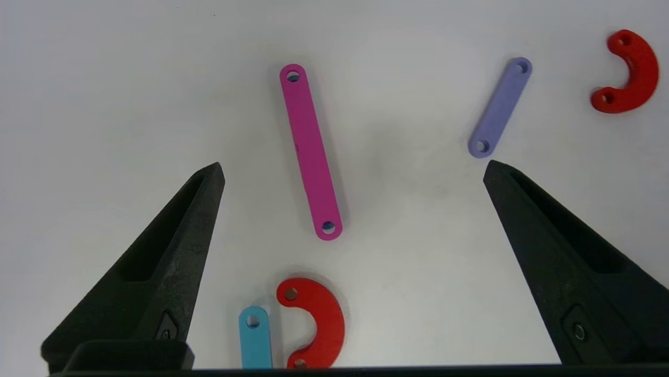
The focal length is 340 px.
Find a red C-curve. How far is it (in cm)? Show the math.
Pixel: (612, 100)
Opposite edges: (618, 112), (640, 36)
Size in the image = √((640 − 618)² + (112 − 36)²) = 79 px
Real size ≈ 6.6 cm
Depth = focal length × real size ÷ size in the image = 340 × 6.6 ÷ 79 = 28.4 cm
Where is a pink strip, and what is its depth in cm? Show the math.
Pixel: (312, 160)
Opposite edges: (289, 64), (331, 239)
Size in the image = √((331 − 289)² + (239 − 64)²) = 180 px
Real size ≈ 13.1 cm
Depth = focal length × real size ÷ size in the image = 340 × 13.1 ÷ 180 = 24.7 cm
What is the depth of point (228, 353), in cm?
24.0
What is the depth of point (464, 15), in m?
0.273
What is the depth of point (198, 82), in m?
0.258
